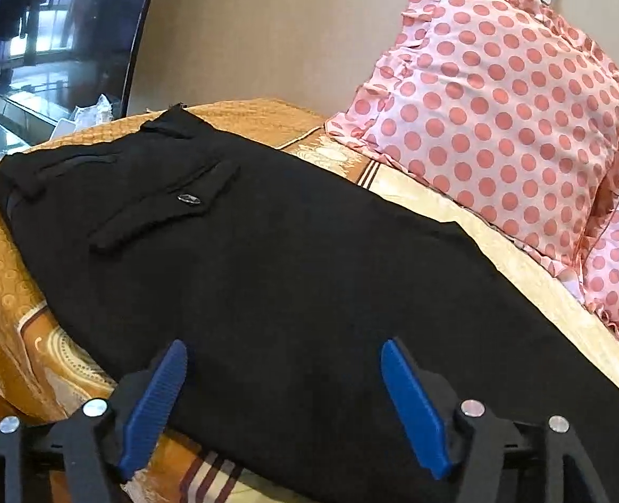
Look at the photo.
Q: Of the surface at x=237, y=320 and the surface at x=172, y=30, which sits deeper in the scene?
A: surface at x=172, y=30
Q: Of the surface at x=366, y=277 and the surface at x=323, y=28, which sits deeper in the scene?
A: surface at x=323, y=28
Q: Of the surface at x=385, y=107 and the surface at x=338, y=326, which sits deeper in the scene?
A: surface at x=385, y=107
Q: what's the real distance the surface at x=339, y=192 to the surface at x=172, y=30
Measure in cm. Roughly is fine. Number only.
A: 69
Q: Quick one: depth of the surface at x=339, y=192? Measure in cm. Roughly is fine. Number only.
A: 24
